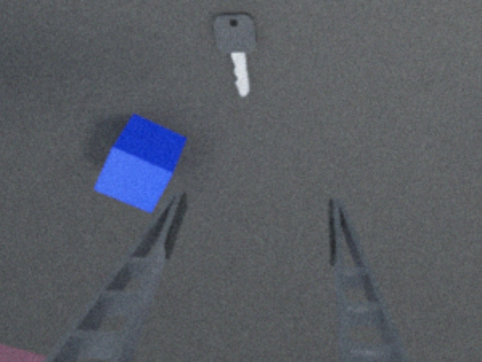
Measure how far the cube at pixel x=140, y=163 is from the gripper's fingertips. 12.9 centimetres
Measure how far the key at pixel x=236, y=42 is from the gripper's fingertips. 12.1 centimetres
